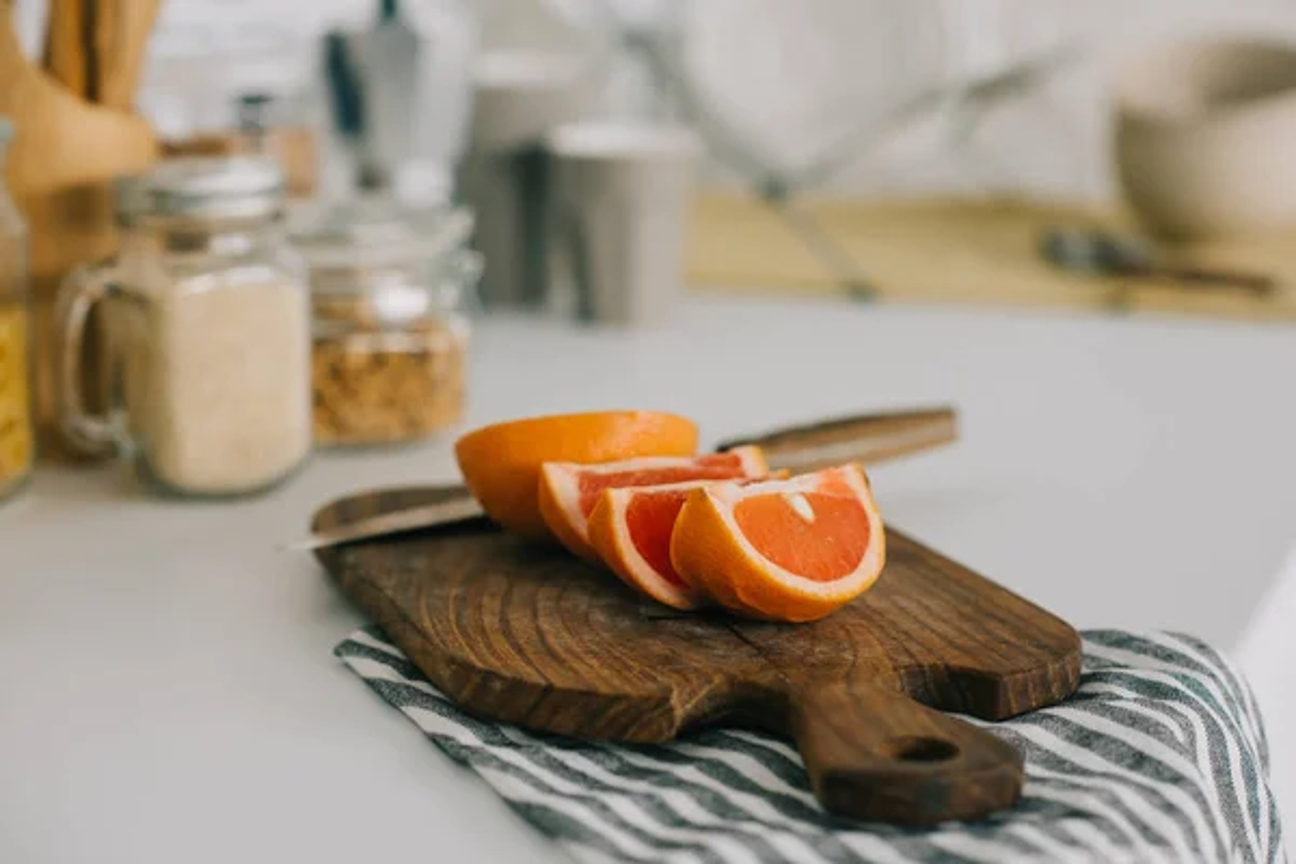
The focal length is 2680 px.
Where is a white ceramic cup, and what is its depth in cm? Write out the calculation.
Location: (623, 217)
Edge pixels: (618, 122), (629, 322)
Span in the image = √((629 − 618)² + (322 − 122)²) = 200 px
Real span ≈ 10.6 cm
Distance = focal length × real span / span in the image = 2680 × 10.6 / 200 = 142.0 cm
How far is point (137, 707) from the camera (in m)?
0.91
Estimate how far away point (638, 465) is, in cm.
98.7
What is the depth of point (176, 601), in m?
1.00
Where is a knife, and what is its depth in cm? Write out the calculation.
Location: (776, 454)
Edge pixels: (290, 545), (951, 422)
Span in the image = √((951 − 290)² + (545 − 422)²) = 672 px
Real span ≈ 27.2 cm
Distance = focal length × real span / span in the image = 2680 × 27.2 / 672 = 108.5 cm
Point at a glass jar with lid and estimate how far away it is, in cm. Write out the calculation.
Location: (197, 333)
Edge pixels: (197, 160), (201, 493)
Span in the image = √((201 − 197)² + (493 − 160)²) = 333 px
Real span ≈ 13.4 cm
Distance = focal length × real span / span in the image = 2680 × 13.4 / 333 = 107.8 cm
